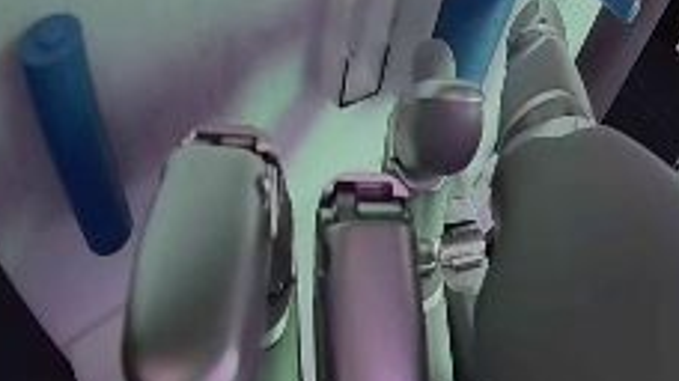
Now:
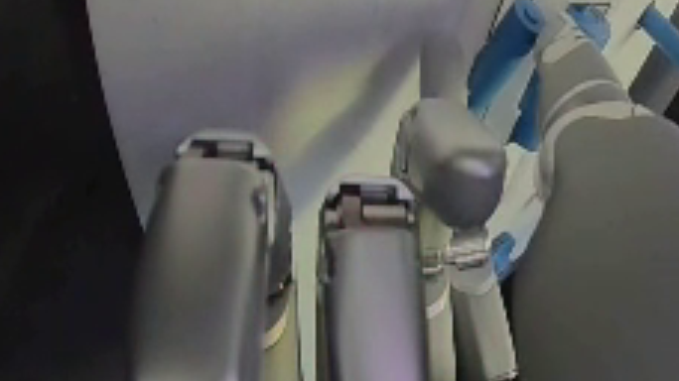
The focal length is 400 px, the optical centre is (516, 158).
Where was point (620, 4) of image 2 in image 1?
out of view
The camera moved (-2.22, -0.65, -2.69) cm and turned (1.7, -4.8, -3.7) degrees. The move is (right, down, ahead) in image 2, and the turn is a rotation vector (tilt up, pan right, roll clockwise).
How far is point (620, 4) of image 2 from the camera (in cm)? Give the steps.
In image 1: out of view, so can't triangulate
Depth ≈ 22.9 cm
